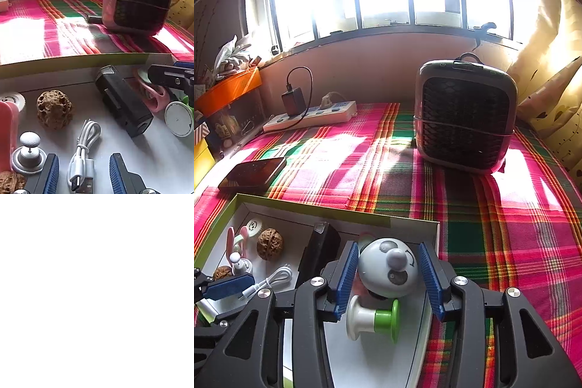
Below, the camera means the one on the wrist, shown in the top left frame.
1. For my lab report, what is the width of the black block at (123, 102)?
approx. 28 millimetres
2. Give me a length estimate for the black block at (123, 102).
approx. 68 millimetres
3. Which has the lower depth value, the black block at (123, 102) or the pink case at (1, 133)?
the pink case
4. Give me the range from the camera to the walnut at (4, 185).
approx. 91 millimetres
